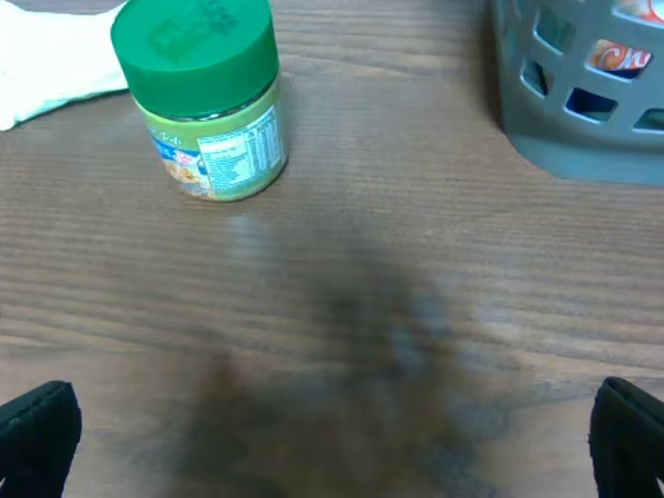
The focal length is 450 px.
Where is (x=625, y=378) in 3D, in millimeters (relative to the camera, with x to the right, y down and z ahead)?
(116, 52, 188)

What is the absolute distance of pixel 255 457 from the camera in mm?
170

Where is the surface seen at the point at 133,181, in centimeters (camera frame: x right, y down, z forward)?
(-11.0, -3.7, 23.9)

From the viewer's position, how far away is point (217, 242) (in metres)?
0.220

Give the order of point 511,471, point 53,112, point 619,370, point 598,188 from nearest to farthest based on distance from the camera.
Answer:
point 511,471 → point 619,370 → point 598,188 → point 53,112

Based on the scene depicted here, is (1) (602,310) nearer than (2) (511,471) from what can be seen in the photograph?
No

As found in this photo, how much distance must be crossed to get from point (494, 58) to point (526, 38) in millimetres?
102

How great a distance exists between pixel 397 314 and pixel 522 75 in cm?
12.0

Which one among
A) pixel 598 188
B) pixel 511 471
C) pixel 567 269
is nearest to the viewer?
pixel 511 471

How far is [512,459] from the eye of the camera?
0.564ft

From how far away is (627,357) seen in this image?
0.633 ft

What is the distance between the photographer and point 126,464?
0.547 feet

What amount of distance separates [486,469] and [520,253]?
9.8 cm

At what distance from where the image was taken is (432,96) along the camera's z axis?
0.899 feet

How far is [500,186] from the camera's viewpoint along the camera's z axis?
23.9cm

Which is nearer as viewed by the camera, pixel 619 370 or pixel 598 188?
pixel 619 370

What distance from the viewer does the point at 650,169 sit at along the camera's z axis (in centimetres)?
22.5

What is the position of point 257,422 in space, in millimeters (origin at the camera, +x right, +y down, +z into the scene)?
(-30, 69, 176)

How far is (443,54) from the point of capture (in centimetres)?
29.4

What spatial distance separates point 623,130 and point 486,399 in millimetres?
123

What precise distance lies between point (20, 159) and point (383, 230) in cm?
21.4

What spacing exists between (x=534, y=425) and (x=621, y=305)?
70 millimetres
